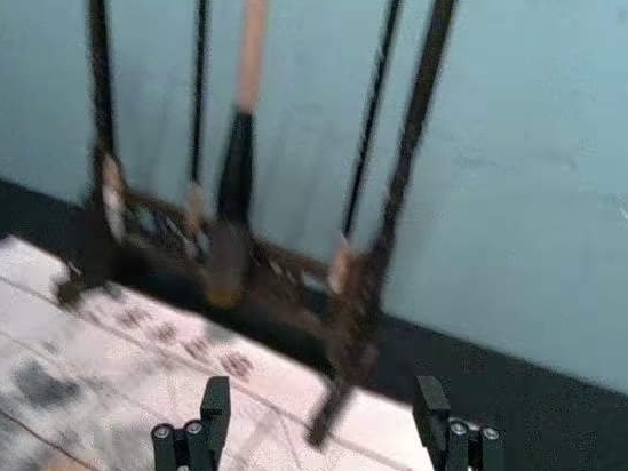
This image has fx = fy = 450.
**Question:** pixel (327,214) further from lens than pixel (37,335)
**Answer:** yes

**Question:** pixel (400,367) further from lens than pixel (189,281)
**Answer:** no

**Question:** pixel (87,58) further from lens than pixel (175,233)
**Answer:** yes

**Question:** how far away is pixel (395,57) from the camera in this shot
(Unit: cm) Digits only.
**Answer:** 37.0

